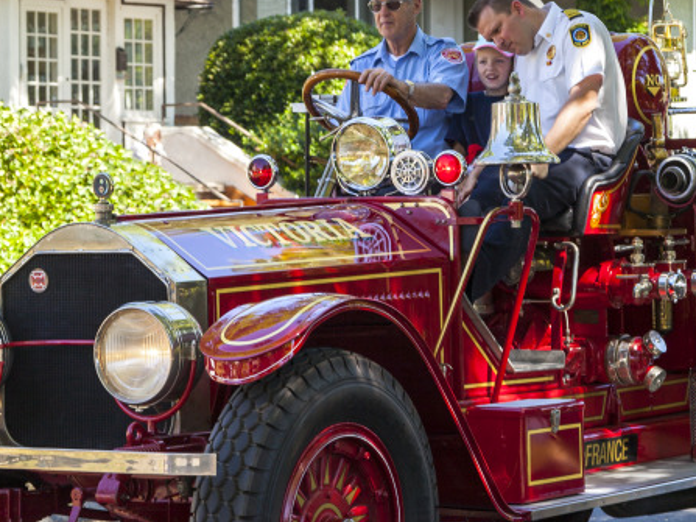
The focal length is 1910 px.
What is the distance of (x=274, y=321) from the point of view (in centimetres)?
559

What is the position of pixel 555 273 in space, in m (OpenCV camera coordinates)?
(0.79, 0.05, 7.24)

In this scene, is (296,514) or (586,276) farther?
(586,276)

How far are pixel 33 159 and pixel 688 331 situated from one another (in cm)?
979

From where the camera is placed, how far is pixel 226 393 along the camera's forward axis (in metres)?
6.05

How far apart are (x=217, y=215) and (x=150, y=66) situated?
2184 cm

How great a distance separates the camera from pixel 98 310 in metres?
6.09

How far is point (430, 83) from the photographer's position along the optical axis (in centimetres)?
762

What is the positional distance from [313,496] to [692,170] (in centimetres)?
229

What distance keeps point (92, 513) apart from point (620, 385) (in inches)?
90.3

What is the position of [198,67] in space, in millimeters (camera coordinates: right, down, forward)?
(-2527, -3264, 32188)

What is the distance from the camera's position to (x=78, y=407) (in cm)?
617

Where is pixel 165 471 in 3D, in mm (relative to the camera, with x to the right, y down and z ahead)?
(-510, 588, 5351)

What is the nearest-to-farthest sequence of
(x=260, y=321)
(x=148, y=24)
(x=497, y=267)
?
1. (x=260, y=321)
2. (x=497, y=267)
3. (x=148, y=24)

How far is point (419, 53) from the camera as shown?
25.7ft

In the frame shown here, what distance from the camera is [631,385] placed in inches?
295

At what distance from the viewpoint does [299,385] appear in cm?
564

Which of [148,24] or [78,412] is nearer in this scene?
[78,412]

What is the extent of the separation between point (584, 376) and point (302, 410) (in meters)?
2.06

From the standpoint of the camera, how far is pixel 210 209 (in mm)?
6777

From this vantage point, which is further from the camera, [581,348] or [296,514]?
[581,348]

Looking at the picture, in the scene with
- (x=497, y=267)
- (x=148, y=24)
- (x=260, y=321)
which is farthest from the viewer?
(x=148, y=24)

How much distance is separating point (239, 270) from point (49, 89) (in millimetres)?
20664
